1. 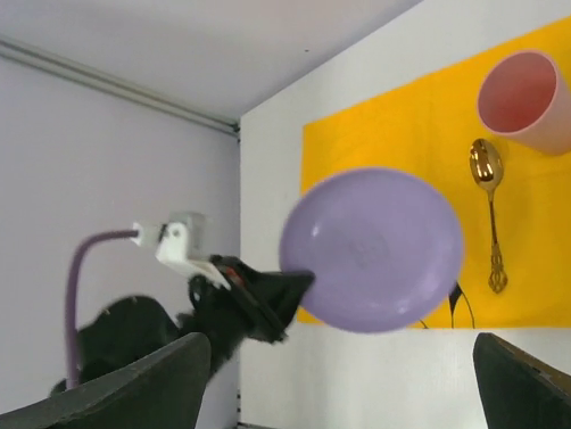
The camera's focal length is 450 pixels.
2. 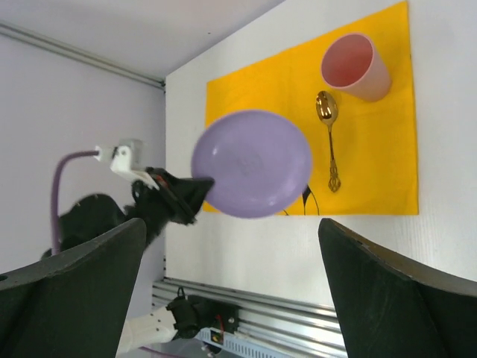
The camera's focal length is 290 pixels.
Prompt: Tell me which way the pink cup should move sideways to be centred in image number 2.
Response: Left.

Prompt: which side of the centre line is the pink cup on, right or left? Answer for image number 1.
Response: Right.

